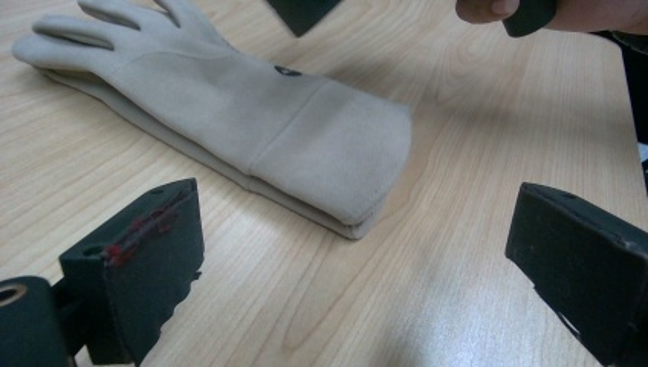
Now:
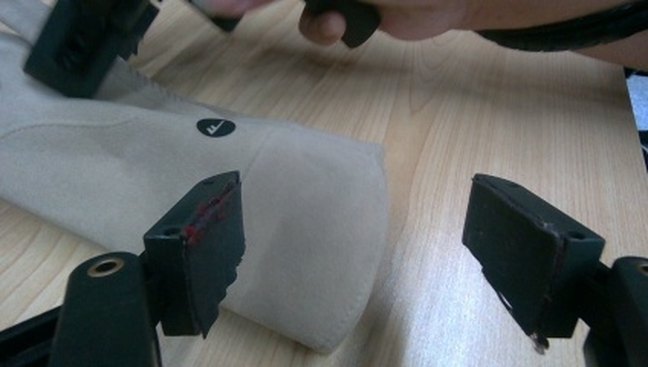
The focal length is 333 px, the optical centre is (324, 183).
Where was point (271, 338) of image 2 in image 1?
[307, 227]
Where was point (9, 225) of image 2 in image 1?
[121, 131]
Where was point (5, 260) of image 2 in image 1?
[116, 151]
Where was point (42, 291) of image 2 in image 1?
[139, 172]
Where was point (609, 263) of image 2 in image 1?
hidden
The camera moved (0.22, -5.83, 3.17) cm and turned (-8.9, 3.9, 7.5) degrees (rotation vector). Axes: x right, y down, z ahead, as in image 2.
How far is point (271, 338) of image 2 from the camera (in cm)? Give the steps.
In image 1: (307, 227)
Lens distortion: small
Without the rotation = (307, 227) rotated by (8.9, -3.9, -7.5) degrees = (287, 179)
Parallax in y = 179 − 338 = -159 px
Pixels from centre = 179 − 183 = -4 px
Depth = (focal length × move down − pixels from centre × move ahead) / parallax = (333 × (-5.83) − (-4) × 3.17) / (-159) = (-1941.39 − (-12.68)) / (-159) = -1928.71 / (-159) = 12.1 cm
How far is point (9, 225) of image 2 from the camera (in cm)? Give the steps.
In image 1: (121, 131)
Lens distortion: small
Without the rotation = (121, 131) rotated by (8.9, -3.9, -7.5) degrees = (72, 104)
Parallax in y = 104 − 225 = -121 px
Pixels from centre = 104 − 183 = -79 px
Depth = (focal length × move down − pixels from centre × move ahead) / parallax = (333 × (-5.83) − (-79) × 3.17) / (-121) = (-1941.39 − (-250.43)) / (-121) = -1690.96 / (-121) = 14.0 cm
